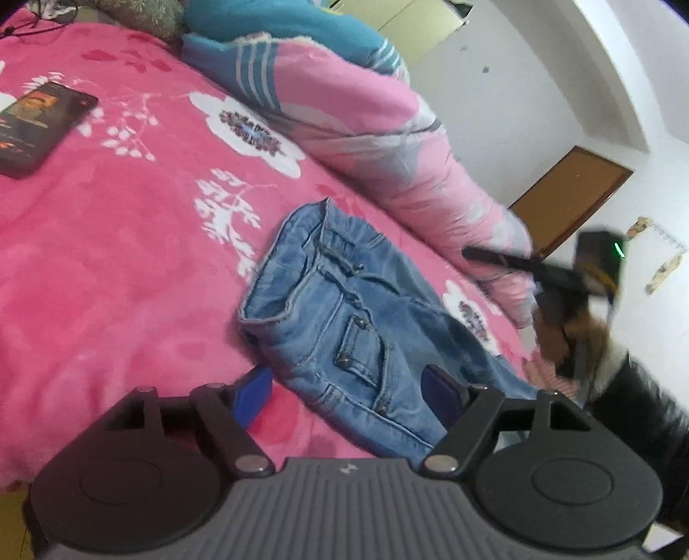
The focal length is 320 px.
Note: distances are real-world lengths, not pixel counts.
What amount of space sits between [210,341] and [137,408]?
8.8 centimetres

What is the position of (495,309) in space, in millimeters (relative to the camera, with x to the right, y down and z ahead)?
(556, 55, 1114)

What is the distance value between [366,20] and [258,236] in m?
2.215

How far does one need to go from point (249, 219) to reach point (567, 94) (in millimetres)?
3382

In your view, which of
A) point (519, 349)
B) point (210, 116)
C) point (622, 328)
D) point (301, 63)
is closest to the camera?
point (210, 116)

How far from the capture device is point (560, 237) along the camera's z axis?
2.126 metres

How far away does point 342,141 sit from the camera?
2.023 ft

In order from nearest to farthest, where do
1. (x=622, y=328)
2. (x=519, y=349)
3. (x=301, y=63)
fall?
(x=301, y=63), (x=519, y=349), (x=622, y=328)

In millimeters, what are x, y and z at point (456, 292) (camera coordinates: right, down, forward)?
(273, -6, 771)

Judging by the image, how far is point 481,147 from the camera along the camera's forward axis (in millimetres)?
2543

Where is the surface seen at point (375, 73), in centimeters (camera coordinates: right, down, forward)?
(6.2, -48.1, 57.7)

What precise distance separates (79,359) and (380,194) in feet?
2.292

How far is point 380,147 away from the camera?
62.0 centimetres

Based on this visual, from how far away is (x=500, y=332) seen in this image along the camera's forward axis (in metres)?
0.904

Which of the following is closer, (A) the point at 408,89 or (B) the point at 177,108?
(B) the point at 177,108

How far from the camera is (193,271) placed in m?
0.198

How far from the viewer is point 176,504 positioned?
4.4 cm

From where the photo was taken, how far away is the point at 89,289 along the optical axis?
123mm

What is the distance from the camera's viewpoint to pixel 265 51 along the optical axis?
1.533 ft

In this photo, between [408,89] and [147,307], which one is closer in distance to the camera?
[147,307]

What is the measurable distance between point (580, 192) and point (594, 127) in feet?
3.313

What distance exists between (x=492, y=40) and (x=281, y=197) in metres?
2.877

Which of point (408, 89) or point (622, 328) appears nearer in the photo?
point (408, 89)
